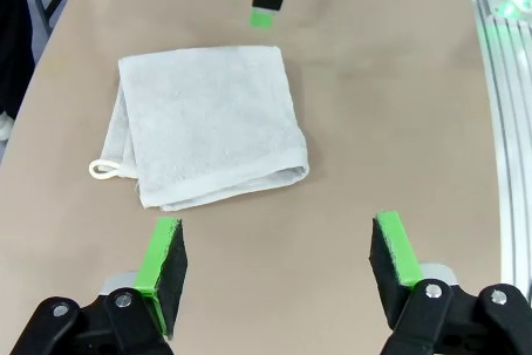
<question>How far away does the white towel sit from the point where this was shot? Roughly is fine.</question>
<answer>~18 in</answer>
<question>Give your best guess for how wide the white towel is. Roughly is fine.</question>
<answer>~9 in</answer>
